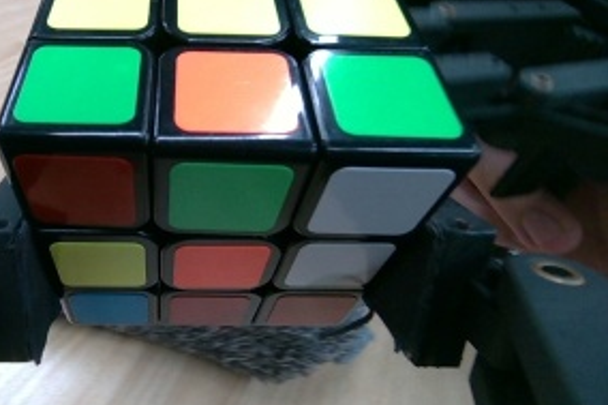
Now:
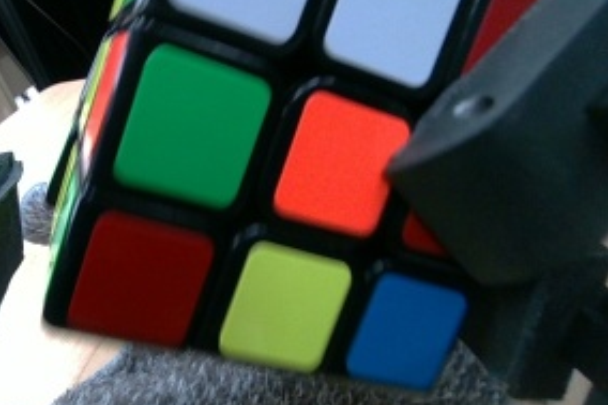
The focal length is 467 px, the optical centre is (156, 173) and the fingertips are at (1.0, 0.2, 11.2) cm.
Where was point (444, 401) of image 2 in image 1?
[301, 337]
